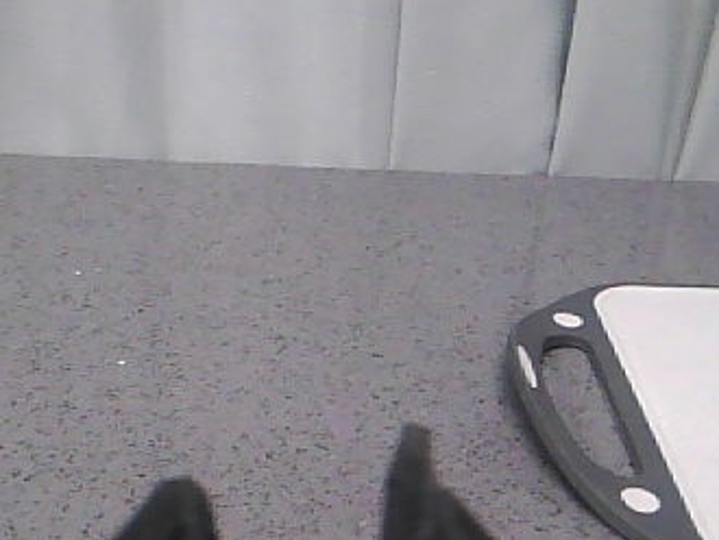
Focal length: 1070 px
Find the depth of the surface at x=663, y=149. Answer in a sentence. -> From the viewpoint of this photo, the surface at x=663, y=149 is 77.5 cm away.
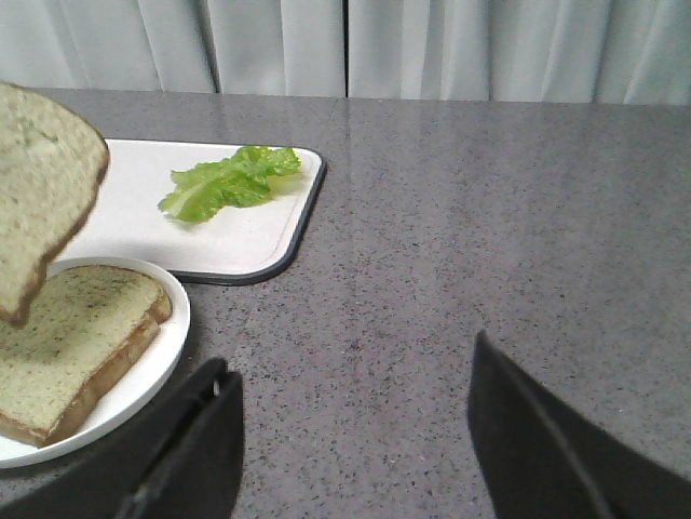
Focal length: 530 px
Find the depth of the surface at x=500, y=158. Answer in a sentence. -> From the viewpoint of this photo, the surface at x=500, y=158 is 60.5 cm away.
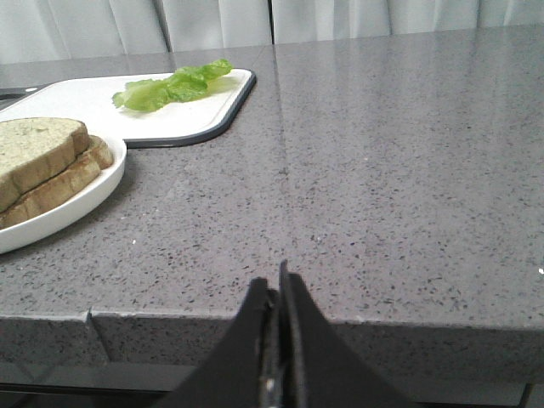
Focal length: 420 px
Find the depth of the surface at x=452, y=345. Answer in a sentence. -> From the viewpoint of this photo, the surface at x=452, y=345 is 19.0 cm away.
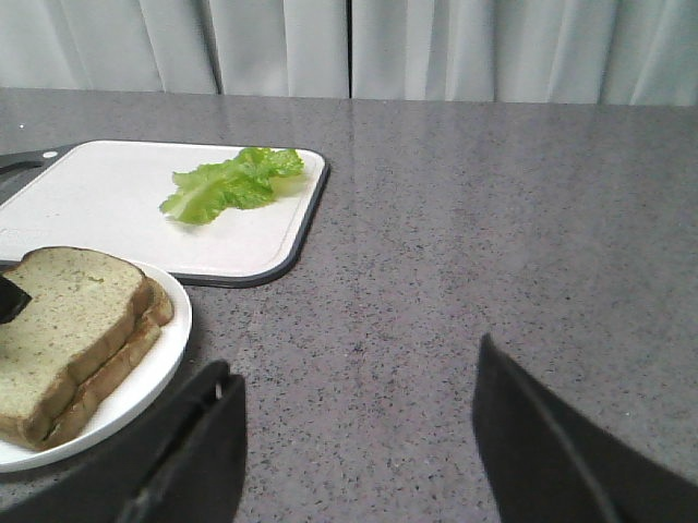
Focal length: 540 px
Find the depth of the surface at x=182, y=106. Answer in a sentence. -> From the viewpoint of this photo, the surface at x=182, y=106 is 76.1 cm away.
